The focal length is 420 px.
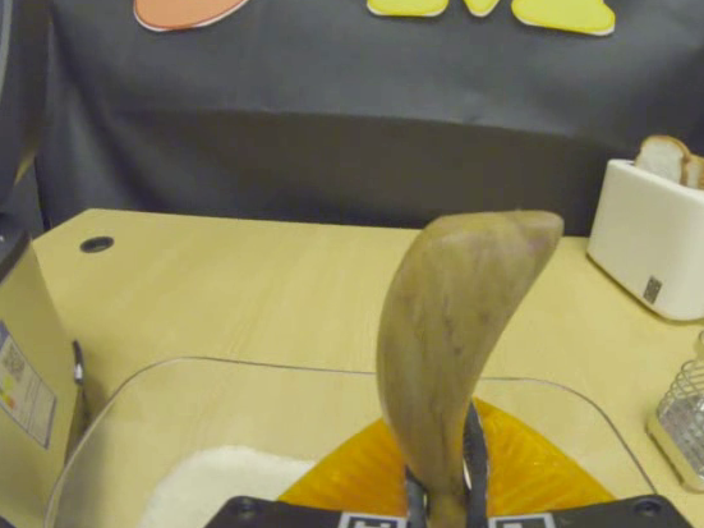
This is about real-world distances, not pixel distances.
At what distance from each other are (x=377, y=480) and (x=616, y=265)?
0.509m

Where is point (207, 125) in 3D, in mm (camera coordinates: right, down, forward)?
(-251, -255, 642)

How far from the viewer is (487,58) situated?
0.501 metres

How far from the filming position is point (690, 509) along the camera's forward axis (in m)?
0.154

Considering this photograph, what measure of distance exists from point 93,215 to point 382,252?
1.894ft

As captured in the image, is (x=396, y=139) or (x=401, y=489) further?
(x=396, y=139)

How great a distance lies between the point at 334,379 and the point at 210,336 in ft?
0.423

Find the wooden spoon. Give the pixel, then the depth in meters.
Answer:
(449, 340), 0.079 meters

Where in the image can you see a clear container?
(225, 423)

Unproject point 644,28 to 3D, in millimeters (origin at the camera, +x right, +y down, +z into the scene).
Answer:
(395, -390, 402)

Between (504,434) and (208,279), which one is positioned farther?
(208,279)

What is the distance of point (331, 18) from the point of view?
53.1 centimetres

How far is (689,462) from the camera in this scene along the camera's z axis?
0.587ft

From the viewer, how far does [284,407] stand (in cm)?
28.2

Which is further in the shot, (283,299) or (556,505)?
(283,299)

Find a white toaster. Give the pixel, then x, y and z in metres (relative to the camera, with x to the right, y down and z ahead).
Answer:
(675, 238), at (0.343, -0.031, 0.353)

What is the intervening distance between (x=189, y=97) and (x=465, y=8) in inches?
18.29

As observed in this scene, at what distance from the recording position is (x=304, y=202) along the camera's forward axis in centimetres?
67.3

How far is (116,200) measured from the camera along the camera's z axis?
2.512 feet

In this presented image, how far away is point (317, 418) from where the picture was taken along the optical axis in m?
0.272
